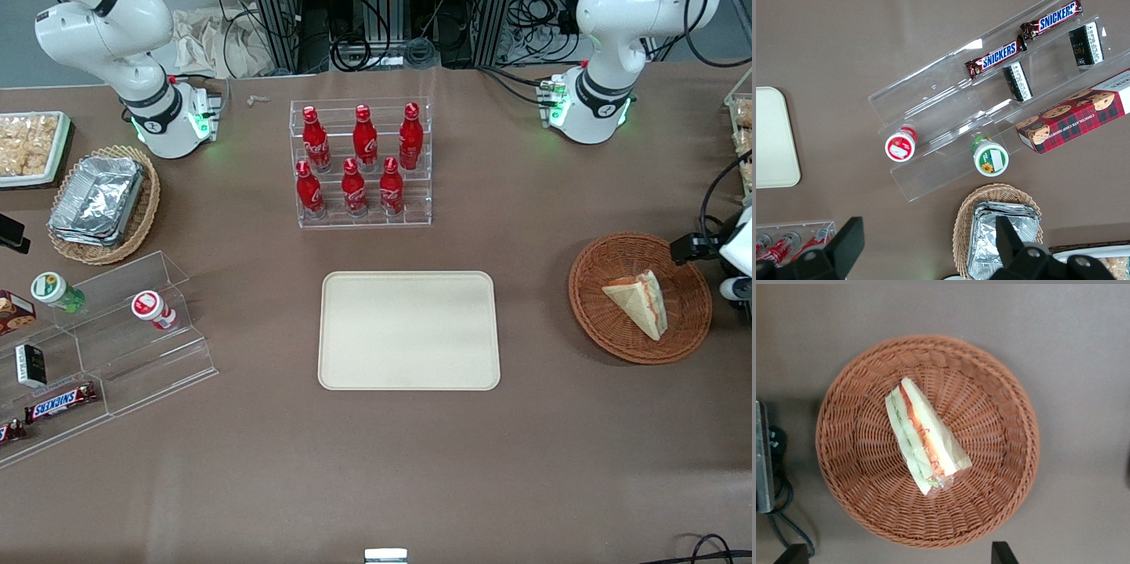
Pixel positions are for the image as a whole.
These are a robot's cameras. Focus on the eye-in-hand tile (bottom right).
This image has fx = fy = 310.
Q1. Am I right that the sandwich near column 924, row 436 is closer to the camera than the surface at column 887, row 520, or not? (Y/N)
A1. Y

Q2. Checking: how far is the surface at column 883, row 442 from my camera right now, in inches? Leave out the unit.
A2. 17.8

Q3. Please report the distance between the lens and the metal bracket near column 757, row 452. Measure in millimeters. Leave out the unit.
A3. 393

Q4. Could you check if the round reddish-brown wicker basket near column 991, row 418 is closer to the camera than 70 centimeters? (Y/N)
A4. Y

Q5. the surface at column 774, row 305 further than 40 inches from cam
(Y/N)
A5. N

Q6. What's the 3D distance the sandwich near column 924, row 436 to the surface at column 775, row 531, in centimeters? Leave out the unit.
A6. 34.0

